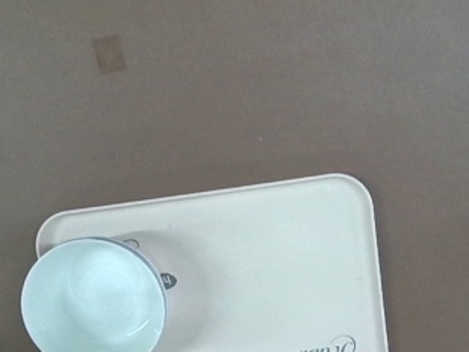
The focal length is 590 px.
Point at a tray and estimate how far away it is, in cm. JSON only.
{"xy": [286, 265], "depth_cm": 54.5}
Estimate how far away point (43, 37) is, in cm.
49.6
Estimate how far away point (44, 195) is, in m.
0.525
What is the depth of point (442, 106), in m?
0.522
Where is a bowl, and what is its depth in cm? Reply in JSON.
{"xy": [93, 307], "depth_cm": 53.0}
